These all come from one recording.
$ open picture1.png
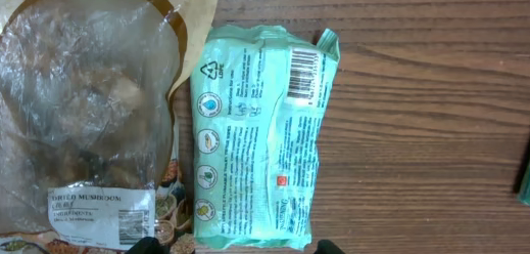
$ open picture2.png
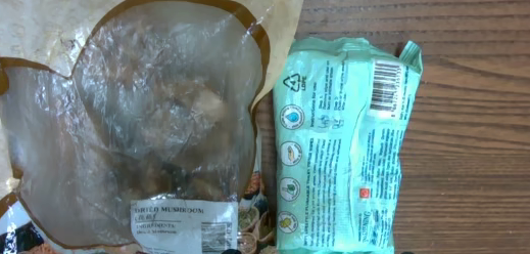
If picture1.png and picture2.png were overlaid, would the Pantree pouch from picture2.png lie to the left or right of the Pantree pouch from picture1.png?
right
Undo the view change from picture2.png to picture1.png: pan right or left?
left
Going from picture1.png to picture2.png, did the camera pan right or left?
left
